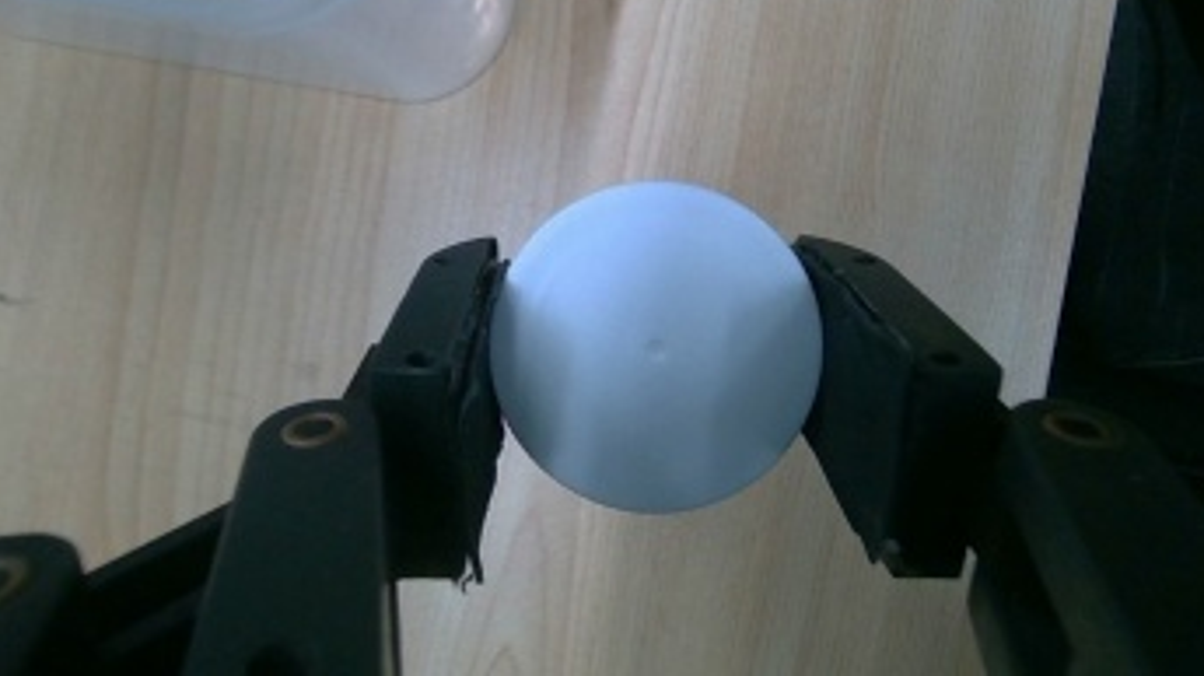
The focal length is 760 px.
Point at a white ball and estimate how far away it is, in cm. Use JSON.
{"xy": [656, 345], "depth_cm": 8.6}
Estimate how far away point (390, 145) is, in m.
0.215
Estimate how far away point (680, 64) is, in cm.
20.5
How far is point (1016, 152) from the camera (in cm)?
19.5
